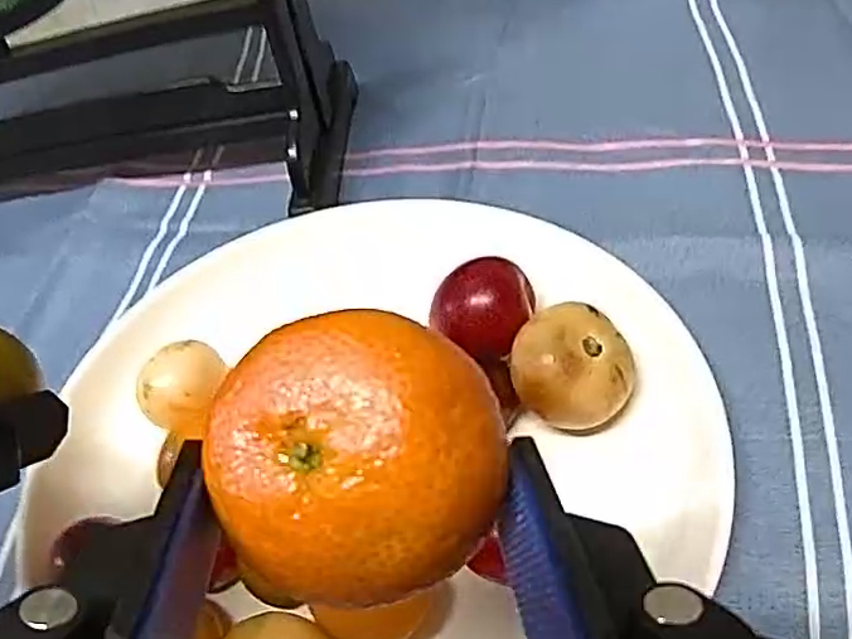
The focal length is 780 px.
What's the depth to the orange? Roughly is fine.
The distance between the lens and the orange is 4 inches.
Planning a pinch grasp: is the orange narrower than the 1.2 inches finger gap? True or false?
false
